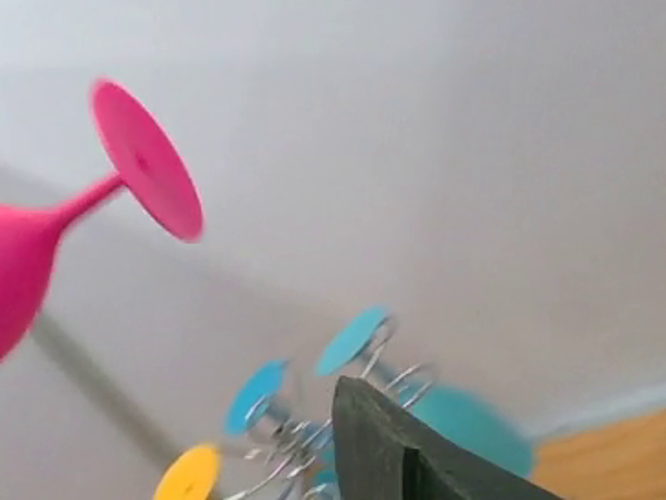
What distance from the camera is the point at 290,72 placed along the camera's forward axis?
826 mm

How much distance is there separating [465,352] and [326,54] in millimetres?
382

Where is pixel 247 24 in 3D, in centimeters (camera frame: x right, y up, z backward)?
(-8.9, 22.8, -81.1)

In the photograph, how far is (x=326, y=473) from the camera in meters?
0.571

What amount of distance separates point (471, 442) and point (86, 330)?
69.9 centimetres

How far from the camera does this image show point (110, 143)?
0.303 metres

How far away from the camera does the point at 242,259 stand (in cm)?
97.7

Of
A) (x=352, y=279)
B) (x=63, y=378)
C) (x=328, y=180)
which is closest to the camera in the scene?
(x=328, y=180)

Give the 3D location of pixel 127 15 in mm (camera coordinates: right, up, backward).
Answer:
(-223, 254, -842)

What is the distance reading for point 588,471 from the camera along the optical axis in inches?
34.04

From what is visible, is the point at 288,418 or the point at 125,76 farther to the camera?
the point at 125,76

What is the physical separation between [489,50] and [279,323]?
42.6cm

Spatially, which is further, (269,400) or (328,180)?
(328,180)

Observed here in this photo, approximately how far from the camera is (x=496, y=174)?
0.826 meters

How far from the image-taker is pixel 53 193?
100.7cm

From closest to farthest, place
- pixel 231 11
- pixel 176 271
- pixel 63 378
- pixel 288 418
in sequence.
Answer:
pixel 288 418
pixel 231 11
pixel 176 271
pixel 63 378

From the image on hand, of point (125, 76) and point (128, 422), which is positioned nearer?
point (125, 76)

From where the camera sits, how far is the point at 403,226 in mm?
887

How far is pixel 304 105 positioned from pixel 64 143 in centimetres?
32.7

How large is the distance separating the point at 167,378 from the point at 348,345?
1.905 ft

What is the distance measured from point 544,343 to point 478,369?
0.085 metres

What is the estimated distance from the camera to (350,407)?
0.443 feet

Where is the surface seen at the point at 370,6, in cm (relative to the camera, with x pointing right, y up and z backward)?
(3.1, 22.7, -77.0)
